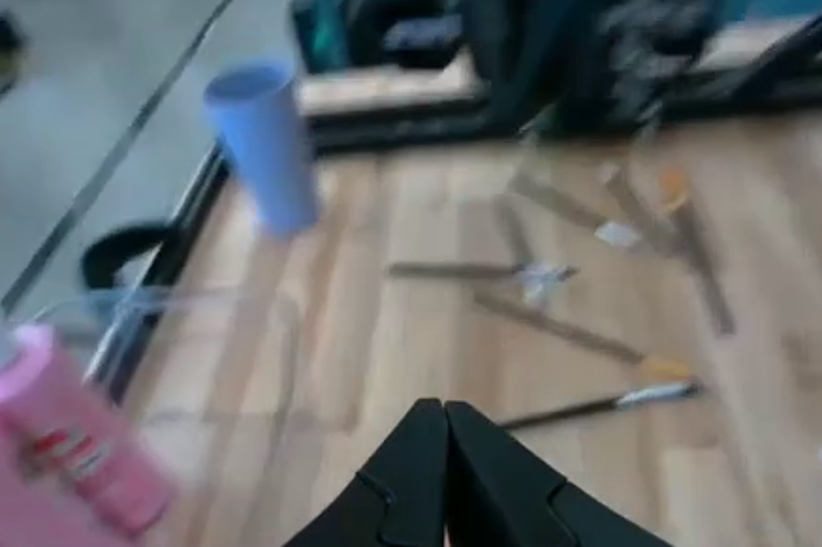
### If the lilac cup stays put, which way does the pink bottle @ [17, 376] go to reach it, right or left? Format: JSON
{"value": "right"}

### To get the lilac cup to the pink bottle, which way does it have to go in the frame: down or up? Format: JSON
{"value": "down"}

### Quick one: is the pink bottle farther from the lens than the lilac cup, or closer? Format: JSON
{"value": "closer"}

